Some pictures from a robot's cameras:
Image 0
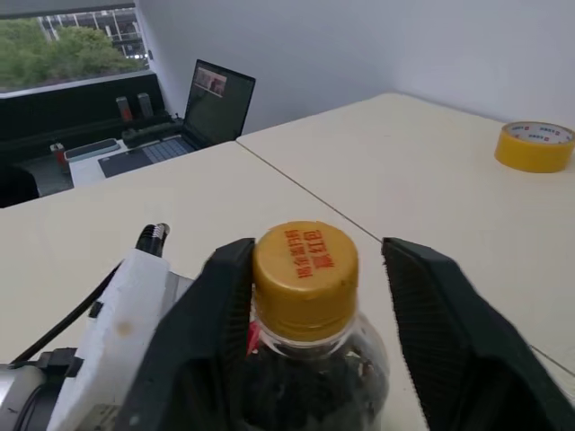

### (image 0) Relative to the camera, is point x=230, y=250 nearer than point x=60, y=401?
yes

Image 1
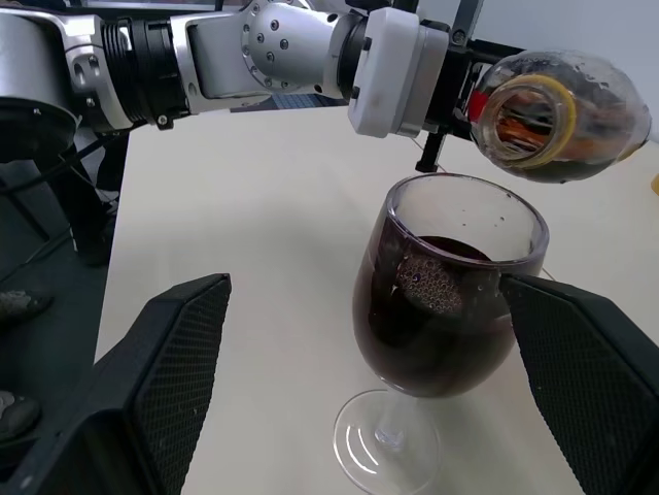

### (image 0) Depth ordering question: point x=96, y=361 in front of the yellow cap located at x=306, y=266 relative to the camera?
no

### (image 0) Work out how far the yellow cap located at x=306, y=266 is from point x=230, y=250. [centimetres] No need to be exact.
Best guess: 2 cm.

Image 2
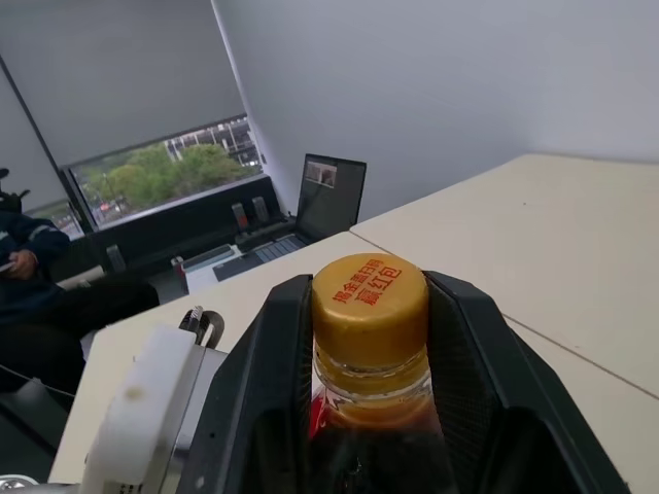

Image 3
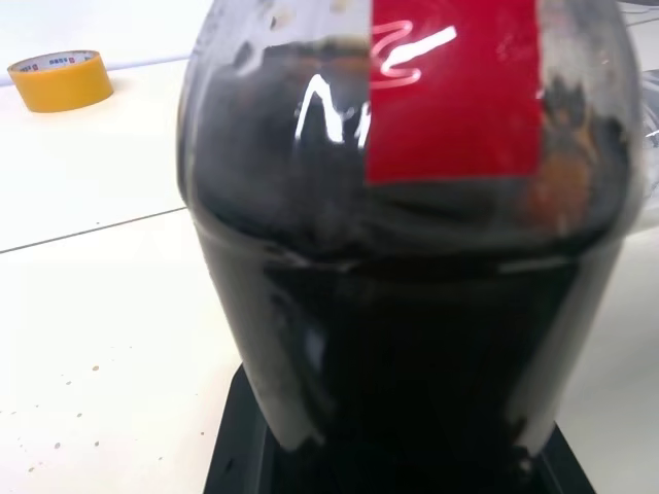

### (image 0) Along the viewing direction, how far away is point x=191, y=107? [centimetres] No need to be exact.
Roughly 103 cm from the viewpoint.

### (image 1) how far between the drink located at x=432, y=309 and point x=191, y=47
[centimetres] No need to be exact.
Straight line: 22 cm.

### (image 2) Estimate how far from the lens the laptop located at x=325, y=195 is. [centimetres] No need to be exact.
Its depth is about 103 cm.

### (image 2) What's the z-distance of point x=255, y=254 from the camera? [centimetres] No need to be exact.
I'd estimate 96 cm.

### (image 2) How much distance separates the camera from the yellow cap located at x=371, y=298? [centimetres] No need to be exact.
9 cm, roughly.

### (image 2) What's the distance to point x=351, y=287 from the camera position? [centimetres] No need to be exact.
It's about 9 cm away.

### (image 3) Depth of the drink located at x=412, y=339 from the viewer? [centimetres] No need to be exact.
The camera is 9 cm from the drink located at x=412, y=339.

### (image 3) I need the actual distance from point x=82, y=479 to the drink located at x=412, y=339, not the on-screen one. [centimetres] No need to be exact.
Close to 12 cm.

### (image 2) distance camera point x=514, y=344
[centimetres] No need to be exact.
Its depth is about 7 cm.

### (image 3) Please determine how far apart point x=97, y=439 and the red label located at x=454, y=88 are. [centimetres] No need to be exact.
Roughly 17 cm in a straight line.

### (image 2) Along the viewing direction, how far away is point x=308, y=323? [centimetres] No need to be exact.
Point x=308, y=323 sits about 8 cm away.

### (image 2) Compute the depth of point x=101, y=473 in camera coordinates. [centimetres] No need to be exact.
Close to 9 cm.

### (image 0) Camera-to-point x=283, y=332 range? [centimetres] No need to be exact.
9 cm, roughly.

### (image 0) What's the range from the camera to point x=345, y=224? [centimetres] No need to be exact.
43 cm, roughly.

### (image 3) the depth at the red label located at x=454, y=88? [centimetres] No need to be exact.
Looks like 13 cm.

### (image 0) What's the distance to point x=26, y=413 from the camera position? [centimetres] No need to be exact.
13 cm.

